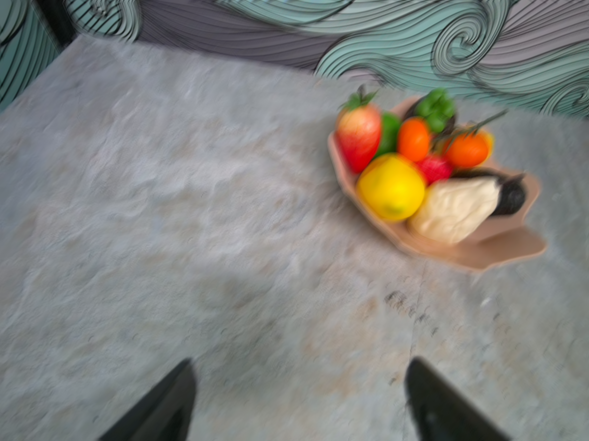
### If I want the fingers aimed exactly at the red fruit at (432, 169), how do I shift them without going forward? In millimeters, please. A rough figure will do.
155 millimeters to the right and 14 millimeters up to line up with the red fruit at (432, 169).

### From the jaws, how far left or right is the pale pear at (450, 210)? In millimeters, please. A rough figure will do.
About 153 millimeters to the right, I think.

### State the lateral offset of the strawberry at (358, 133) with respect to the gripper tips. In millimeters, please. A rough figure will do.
About 62 millimeters to the right, I think.

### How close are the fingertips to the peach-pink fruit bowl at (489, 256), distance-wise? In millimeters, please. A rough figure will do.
255 millimeters from the fingertips.

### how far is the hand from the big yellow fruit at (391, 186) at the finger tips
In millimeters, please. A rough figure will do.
Around 196 millimeters, I'd say.

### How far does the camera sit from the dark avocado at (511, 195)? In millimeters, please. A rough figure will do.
About 261 millimeters.

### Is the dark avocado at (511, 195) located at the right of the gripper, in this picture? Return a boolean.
true

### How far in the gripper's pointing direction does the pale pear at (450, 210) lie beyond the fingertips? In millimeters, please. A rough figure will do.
Something like 167 millimeters.

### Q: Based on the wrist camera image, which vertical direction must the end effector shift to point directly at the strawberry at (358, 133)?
Up.

